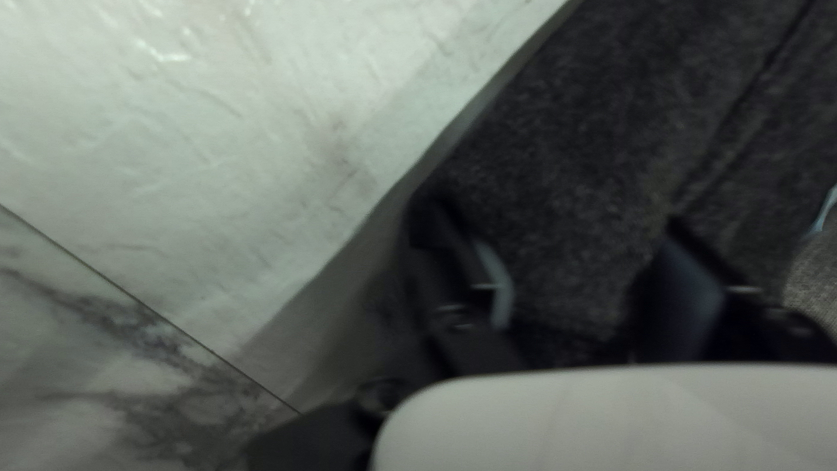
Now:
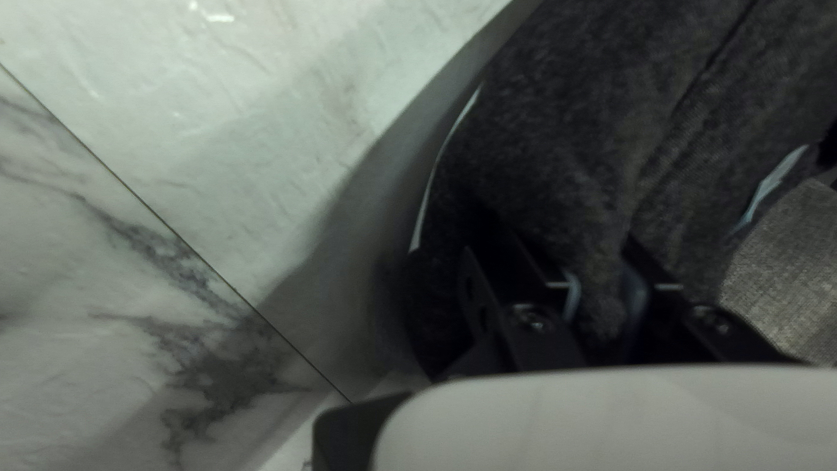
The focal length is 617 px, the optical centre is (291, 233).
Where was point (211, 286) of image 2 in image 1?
[183, 351]
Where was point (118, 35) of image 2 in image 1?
[44, 85]
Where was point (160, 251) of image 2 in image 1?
[118, 321]
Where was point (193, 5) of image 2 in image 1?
[139, 44]
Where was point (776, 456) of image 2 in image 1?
on the gripper
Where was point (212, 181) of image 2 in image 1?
[177, 241]
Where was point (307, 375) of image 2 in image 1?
hidden
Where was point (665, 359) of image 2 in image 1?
on the gripper
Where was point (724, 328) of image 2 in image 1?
on the gripper
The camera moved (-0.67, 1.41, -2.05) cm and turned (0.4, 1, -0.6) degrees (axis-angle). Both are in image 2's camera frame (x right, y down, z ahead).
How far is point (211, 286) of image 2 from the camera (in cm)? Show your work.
In image 1: (183, 351)
Lens distortion: small
Corrected for the turn = (183, 351) rotated by (-0.4, -1, 0.6) degrees = (170, 355)
Shift in y = 355 − 286 = 69 px
Pixels from centre = 355 − 233 = 122 px
Depth = (focal length × move down − pixels from centre × move ahead) ÷ shift = (617 × 1.41 − 122 × (-2.05)) ÷ 69 = (869.97 − (-250.1)) ÷ 69 = 1120.07 ÷ 69 = 16.2 cm
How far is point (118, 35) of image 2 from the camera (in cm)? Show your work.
In image 1: (44, 85)
Lens distortion: small
Corrected for the turn = (44, 85) rotated by (-0.4, -1, 0.6) degrees = (33, 86)
Shift in x = 33 − 118 = -85 px
Pixels from centre = 33 − 291 = -258 px
Depth = (focal length × move right − pixels from centre × move ahead) ÷ shift = (617 × (-0.67) − (-258) × (-2.05)) ÷ (-85) = (-413.39 − 528.9) ÷ (-85) = -942.29 ÷ (-85) = 11.1 cm
